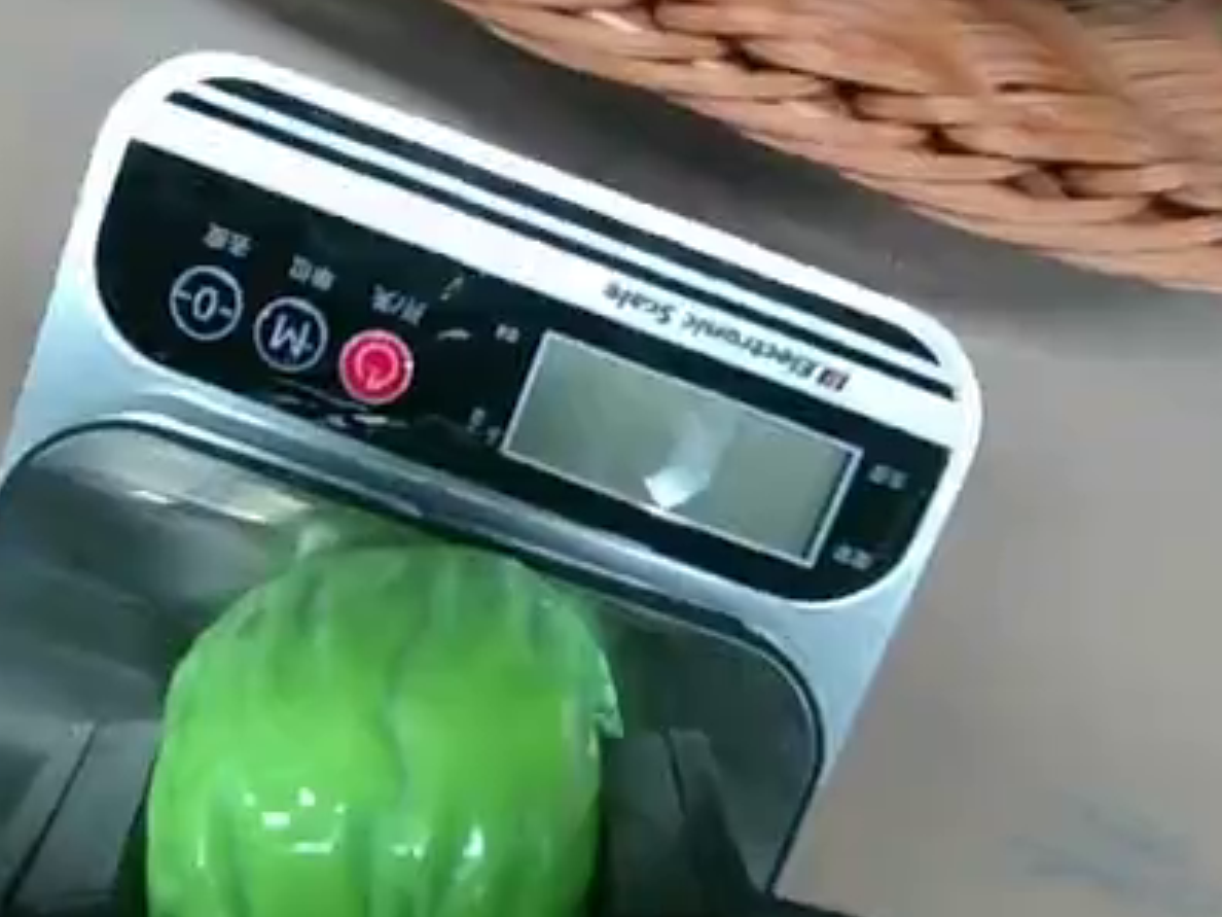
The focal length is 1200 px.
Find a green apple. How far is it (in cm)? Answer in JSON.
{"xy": [374, 810], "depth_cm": 11.1}
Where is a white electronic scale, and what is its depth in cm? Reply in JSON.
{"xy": [433, 455], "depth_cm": 19.2}
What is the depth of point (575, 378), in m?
0.189
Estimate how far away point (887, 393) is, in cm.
18.8
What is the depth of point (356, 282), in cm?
18.8
